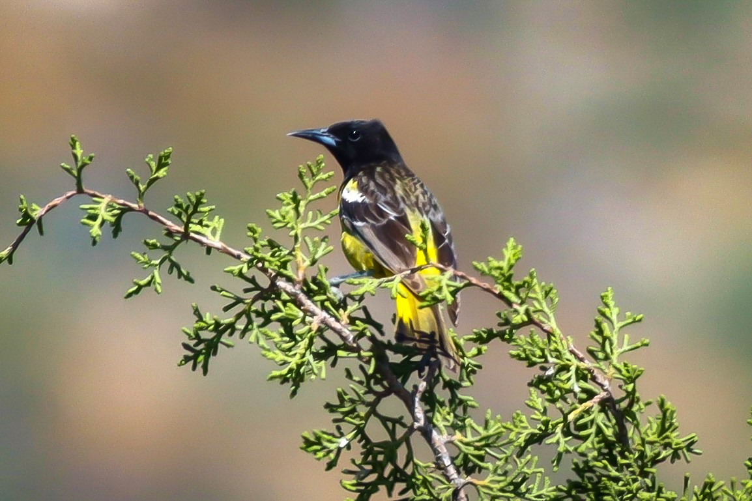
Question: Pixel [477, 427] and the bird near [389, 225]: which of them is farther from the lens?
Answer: the bird near [389, 225]

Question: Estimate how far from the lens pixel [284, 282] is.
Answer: 50.1 centimetres

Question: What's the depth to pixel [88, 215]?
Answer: 49.5 centimetres

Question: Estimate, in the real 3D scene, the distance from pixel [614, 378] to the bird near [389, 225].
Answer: 25.3 centimetres

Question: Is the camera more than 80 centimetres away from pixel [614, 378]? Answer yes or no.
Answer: no

